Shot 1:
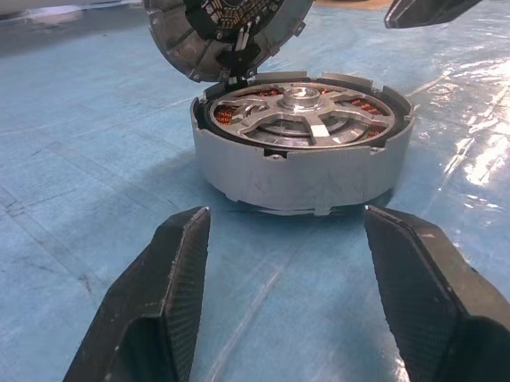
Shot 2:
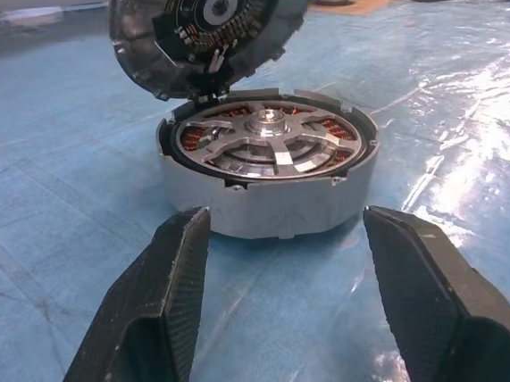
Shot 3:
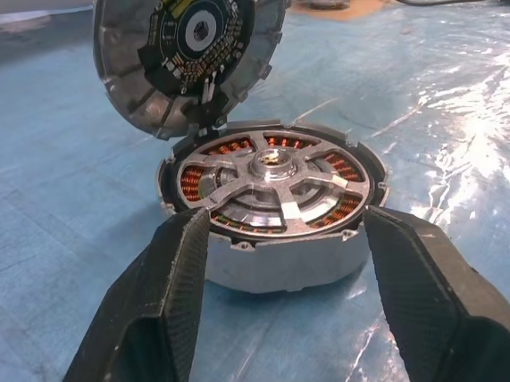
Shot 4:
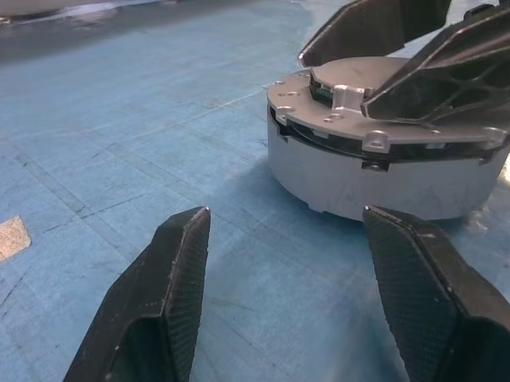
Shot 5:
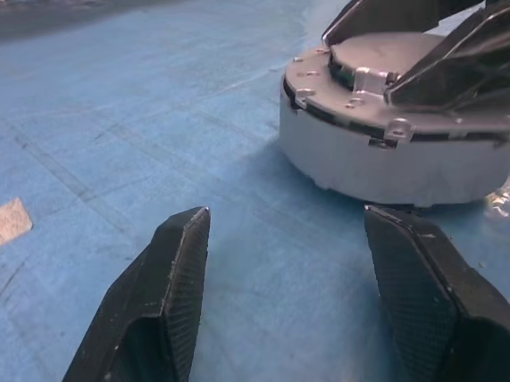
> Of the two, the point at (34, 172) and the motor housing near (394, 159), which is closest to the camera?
The motor housing near (394, 159)
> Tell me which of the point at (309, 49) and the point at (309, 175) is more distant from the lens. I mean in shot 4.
The point at (309, 49)
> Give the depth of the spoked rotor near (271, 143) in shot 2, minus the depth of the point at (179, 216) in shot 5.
41 millimetres
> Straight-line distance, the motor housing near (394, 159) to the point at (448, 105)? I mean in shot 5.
22 millimetres
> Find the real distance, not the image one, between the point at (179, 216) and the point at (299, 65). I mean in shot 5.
82 millimetres
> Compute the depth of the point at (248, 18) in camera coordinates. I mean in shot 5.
382 millimetres
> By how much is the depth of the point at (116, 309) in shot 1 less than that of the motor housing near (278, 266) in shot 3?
53 millimetres
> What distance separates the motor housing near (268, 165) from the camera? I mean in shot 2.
139 millimetres
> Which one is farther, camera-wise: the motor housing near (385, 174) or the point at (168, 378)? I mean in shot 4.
The motor housing near (385, 174)
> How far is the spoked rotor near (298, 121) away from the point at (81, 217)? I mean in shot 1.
100 millimetres
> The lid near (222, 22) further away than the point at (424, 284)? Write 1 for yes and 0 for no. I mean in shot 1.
1
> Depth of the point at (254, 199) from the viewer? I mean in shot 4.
153 millimetres
